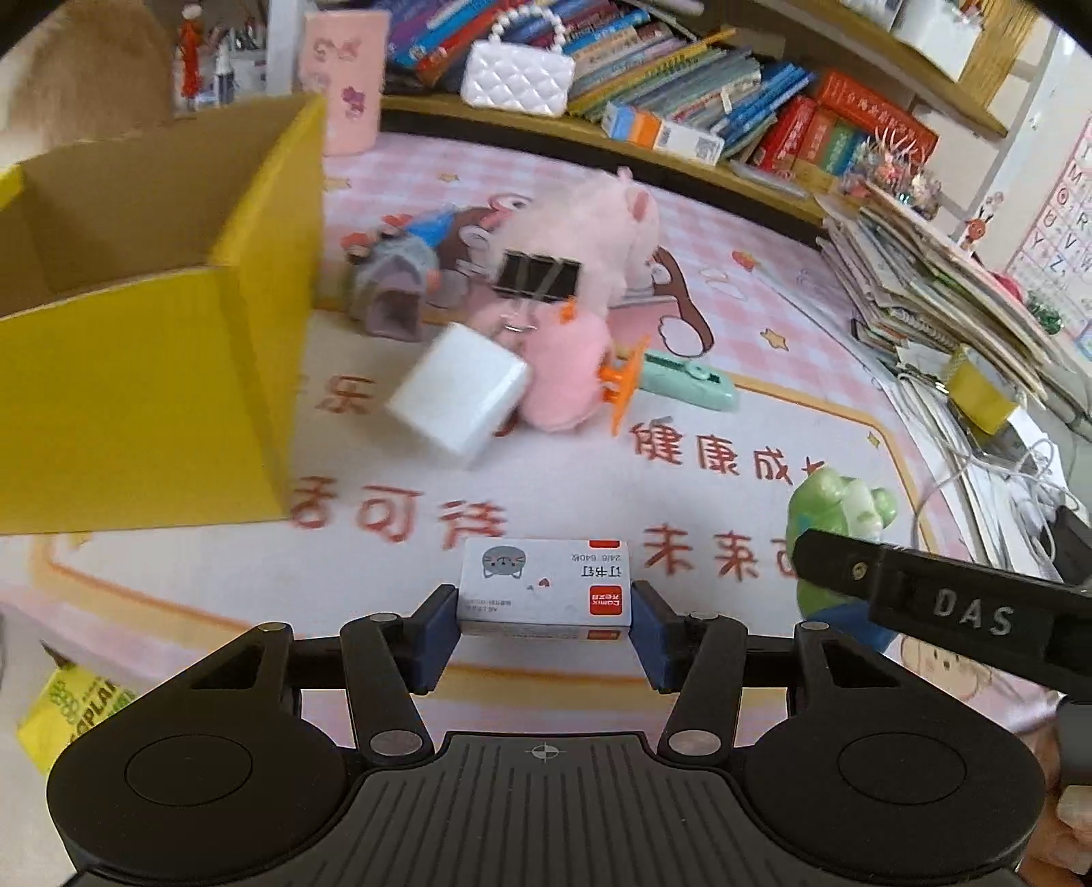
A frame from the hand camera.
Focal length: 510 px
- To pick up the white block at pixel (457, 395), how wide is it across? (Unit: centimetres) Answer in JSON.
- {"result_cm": 4.6}
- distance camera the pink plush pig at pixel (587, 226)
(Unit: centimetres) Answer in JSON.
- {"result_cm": 24.9}
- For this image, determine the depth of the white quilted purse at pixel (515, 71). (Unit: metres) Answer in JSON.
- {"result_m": 0.450}
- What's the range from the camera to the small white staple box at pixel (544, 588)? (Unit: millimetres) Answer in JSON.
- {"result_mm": 145}
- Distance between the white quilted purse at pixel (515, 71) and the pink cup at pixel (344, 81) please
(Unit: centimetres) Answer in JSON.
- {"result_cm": 20.2}
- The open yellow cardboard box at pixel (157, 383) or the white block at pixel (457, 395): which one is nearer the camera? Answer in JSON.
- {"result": "open yellow cardboard box"}
